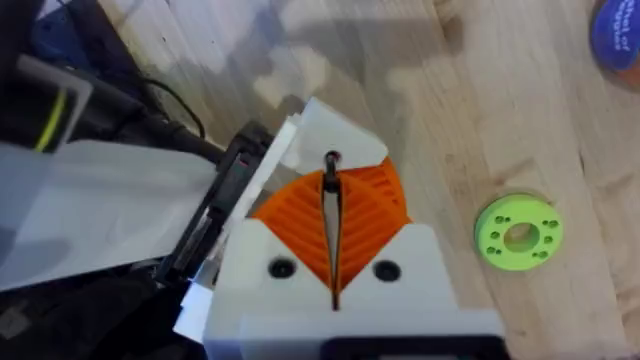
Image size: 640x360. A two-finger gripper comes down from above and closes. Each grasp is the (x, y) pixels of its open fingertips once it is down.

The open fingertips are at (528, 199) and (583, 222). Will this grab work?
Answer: No

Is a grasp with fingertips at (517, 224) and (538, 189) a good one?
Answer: Yes

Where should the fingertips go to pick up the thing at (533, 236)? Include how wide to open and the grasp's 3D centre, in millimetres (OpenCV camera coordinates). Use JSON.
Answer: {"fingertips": [[475, 259], [512, 230]], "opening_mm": 53, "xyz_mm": [195, 81, 420]}

